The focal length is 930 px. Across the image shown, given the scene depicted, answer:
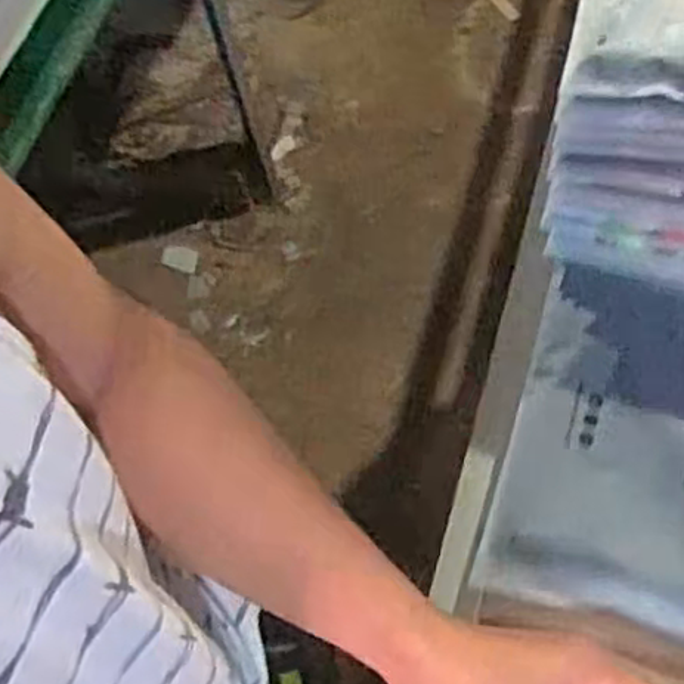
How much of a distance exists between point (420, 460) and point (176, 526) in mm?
1165

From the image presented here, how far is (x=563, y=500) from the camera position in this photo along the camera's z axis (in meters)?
0.596

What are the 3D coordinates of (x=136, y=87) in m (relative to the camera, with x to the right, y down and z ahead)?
(-0.351, -0.454, 1.740)

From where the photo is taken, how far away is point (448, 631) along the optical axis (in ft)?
1.511

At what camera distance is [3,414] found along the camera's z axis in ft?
0.968

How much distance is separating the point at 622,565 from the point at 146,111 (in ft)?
4.540

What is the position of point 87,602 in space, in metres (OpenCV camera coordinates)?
(-0.082, 0.087, 0.339)

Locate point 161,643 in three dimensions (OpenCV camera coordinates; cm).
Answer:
(-6.8, 11.9, 39.4)

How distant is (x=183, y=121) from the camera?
5.621ft

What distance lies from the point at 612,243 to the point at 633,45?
0.505 ft

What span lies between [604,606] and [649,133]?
296 mm

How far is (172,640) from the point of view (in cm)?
40.3

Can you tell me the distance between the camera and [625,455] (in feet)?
1.945

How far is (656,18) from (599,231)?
159mm

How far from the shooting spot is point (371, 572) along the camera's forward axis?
47.2cm

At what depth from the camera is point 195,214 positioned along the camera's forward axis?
5.848 ft

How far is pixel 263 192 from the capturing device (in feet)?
5.721

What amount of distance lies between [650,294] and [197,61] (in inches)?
50.17
